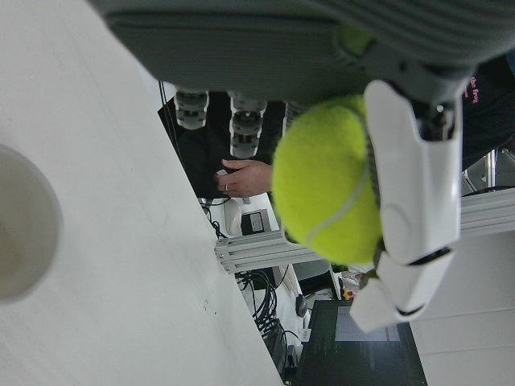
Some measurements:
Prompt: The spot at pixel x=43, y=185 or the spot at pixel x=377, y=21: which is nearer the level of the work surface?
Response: It's the spot at pixel x=43, y=185.

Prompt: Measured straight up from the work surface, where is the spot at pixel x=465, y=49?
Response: Its height is 30.9 centimeters.

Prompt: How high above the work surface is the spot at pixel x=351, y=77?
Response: Its height is 29.0 centimeters.

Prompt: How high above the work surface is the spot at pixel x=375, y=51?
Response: It's 29.6 centimeters up.

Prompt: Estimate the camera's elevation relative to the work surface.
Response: It's 28.8 centimeters up.

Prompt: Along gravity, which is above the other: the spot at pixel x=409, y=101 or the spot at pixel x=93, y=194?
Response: The spot at pixel x=409, y=101 is higher.

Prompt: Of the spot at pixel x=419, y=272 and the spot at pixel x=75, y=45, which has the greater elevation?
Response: The spot at pixel x=419, y=272 is higher.

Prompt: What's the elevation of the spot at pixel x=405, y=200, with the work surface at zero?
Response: It's 29.7 centimeters up.

